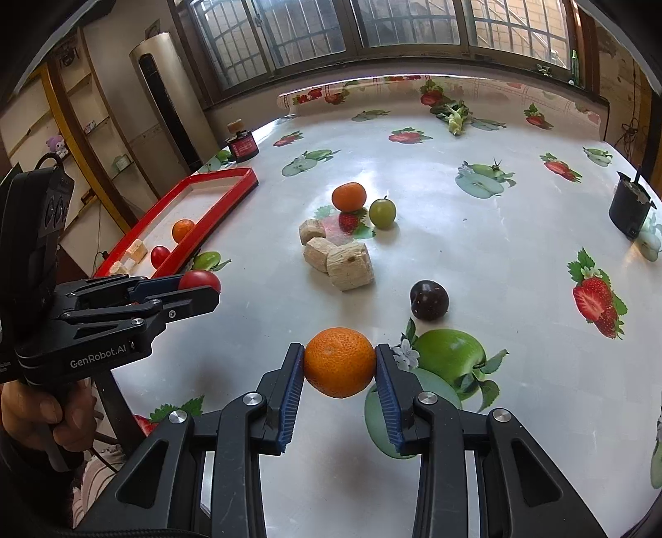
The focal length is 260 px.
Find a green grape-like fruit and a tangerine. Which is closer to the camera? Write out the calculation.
Green grape-like fruit: pixel (382, 210), depth ≈ 22.1 cm
Tangerine: pixel (339, 359), depth ≈ 10.5 cm
Comparison: 10.5 < 22.1
Closer to the camera: tangerine
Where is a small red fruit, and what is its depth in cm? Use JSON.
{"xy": [194, 279], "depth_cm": 16.5}
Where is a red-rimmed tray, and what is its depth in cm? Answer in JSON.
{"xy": [203, 198], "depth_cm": 38.4}
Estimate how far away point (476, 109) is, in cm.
41.2
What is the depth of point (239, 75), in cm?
145.9
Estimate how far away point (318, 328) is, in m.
0.18
